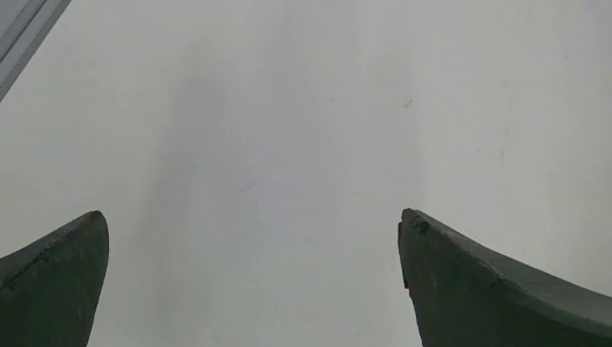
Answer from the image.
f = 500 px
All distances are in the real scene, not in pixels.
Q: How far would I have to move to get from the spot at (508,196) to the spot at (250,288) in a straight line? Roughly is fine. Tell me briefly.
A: Around 6 in, point to point.
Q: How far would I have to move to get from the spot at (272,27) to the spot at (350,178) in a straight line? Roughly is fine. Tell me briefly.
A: Around 5 in, point to point.
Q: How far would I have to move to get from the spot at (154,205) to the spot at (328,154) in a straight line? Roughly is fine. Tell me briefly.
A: Around 4 in, point to point.
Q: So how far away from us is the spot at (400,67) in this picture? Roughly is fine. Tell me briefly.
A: 13 in from the camera.
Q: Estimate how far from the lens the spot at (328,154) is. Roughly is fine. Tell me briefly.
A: I'd say 11 in.
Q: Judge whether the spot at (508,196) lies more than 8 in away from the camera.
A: yes
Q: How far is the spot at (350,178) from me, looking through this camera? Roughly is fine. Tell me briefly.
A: Approximately 11 in.
